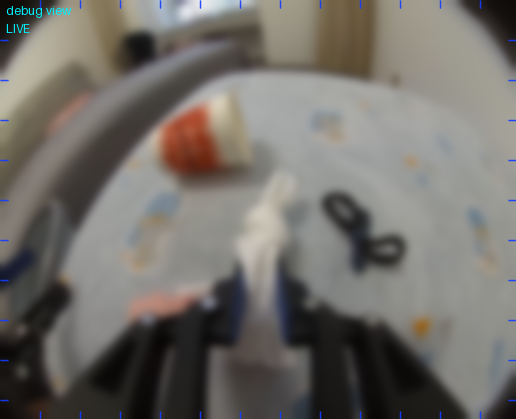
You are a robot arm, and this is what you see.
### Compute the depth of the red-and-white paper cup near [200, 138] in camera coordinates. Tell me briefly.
Around 0.140 m.

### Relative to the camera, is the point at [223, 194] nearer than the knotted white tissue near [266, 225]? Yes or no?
no

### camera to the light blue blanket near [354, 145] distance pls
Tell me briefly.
I'd say 0.189 m.

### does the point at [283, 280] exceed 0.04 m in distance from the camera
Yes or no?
yes

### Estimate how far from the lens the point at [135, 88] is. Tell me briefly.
The depth is 0.472 m.

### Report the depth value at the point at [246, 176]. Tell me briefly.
0.178 m from the camera.

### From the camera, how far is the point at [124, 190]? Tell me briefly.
Looks like 0.194 m.

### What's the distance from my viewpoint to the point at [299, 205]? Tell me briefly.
Close to 0.154 m.

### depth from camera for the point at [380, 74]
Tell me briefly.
Around 1.035 m.

